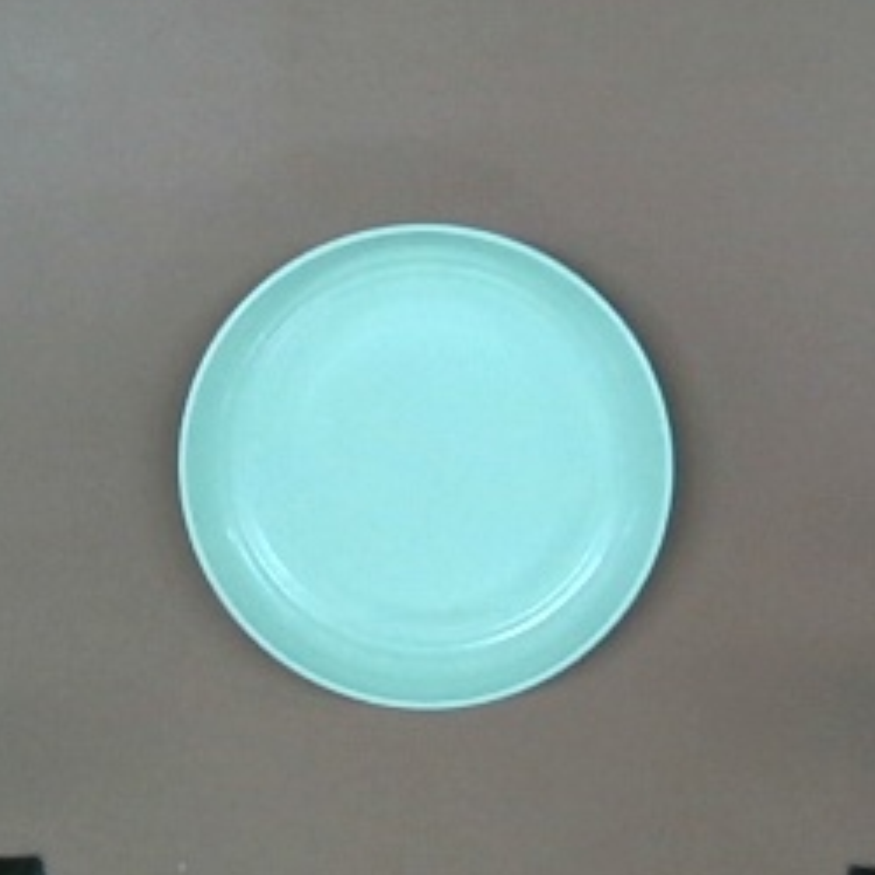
is the green plate thinner than 100 mm across no
Tell me the distance from the viewpoint to the green plate. 562 mm, roughly.
